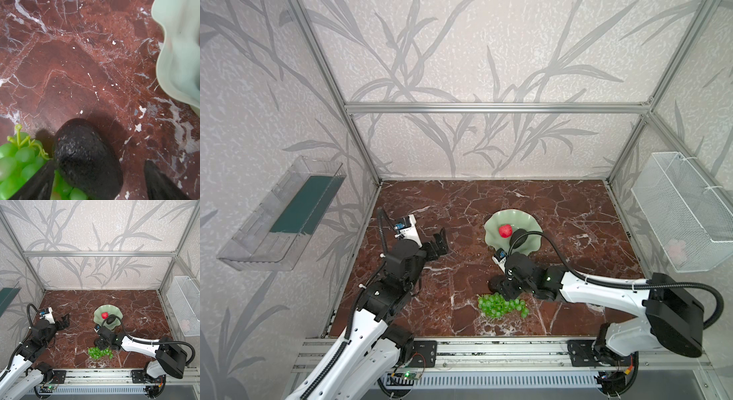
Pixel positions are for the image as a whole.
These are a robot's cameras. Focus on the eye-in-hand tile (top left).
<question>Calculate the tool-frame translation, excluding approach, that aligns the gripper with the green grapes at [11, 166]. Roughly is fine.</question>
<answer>8 cm left, 1 cm down</answer>
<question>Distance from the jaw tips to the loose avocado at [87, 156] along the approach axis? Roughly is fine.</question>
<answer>around 1 cm</answer>
